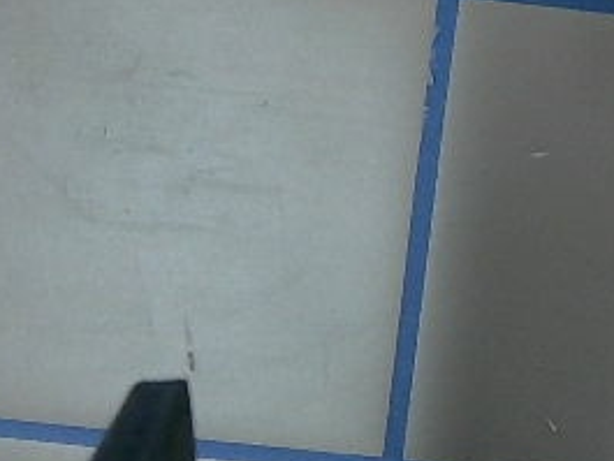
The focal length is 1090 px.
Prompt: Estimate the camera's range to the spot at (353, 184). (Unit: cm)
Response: ~50.7 centimeters

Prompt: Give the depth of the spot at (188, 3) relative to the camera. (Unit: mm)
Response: ~494 millimeters

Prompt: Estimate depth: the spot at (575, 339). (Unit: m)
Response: ~0.515 meters

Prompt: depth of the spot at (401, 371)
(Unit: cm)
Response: ~52.9 centimeters

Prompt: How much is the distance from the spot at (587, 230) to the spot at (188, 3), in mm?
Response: ~212 millimeters

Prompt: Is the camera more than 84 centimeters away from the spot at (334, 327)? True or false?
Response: false

